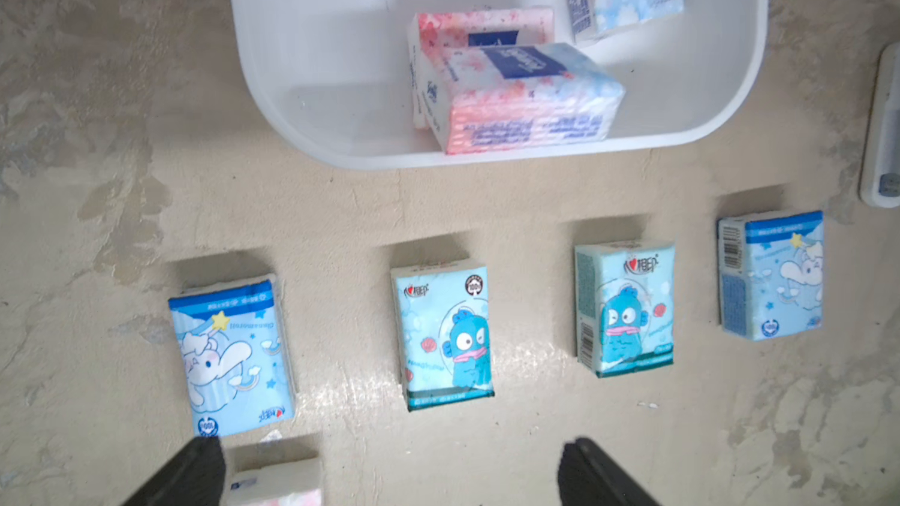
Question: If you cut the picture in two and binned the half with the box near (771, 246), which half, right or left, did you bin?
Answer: Right

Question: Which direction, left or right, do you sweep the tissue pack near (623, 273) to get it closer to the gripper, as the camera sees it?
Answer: Left

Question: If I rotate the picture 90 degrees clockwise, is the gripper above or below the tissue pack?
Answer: Above

